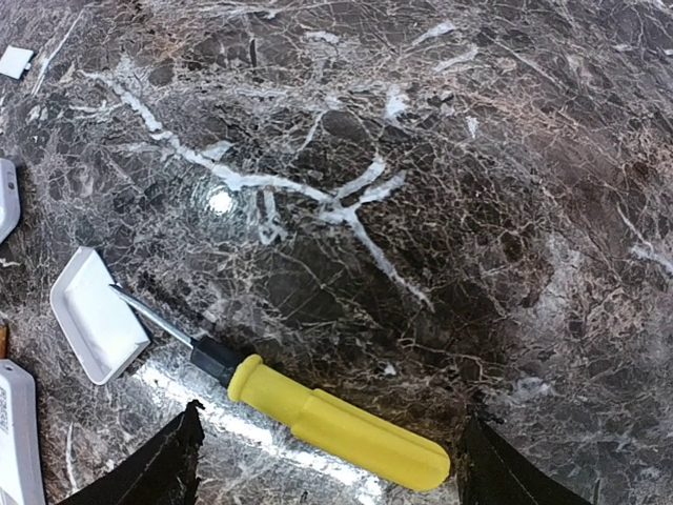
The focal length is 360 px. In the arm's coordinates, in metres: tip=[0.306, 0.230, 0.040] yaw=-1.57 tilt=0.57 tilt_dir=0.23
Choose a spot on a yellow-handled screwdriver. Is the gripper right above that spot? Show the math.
Yellow-handled screwdriver: pixel (370, 442)
Going straight down, the gripper lands at: (334, 418)
Error right in the image ≈ 0.012 m
Error up in the image ≈ -0.008 m
Image right, in the arm's axes = (cos(yaw), sin(yaw)) = (cos(-1.57), sin(-1.57)) = (0.001, -1.000)
Image up, in the arm's axes = (-sin(yaw), cos(yaw)) = (1.000, 0.001)
Move = error right * image right + error up * image up = 0.012 * (0.001, -1.000) + (-0.008) * (1.000, 0.001) = (-0.008, -0.012) m
Goal = tip + move = (0.306, 0.230) + (-0.008, -0.012) = (0.298, 0.218) m
Distance to move = sqrt((-0.008)^2 + (-0.012)^2) = 0.014 m
Lined up (within 0.02 m)? 0.014 < 0.02, so yes
